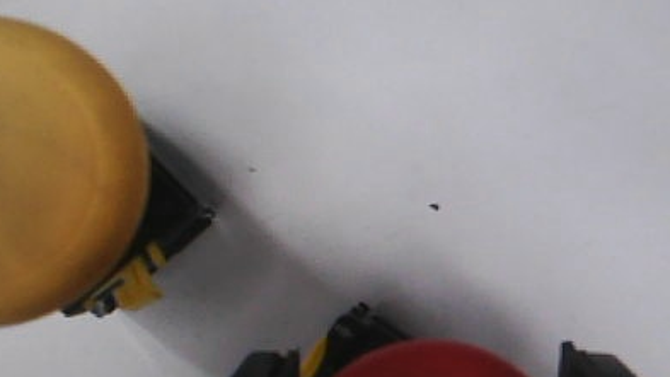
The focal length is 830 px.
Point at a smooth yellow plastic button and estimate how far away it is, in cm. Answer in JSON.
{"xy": [12, 145], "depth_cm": 10.3}
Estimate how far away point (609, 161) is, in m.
0.192
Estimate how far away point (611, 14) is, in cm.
19.4
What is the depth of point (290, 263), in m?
0.181
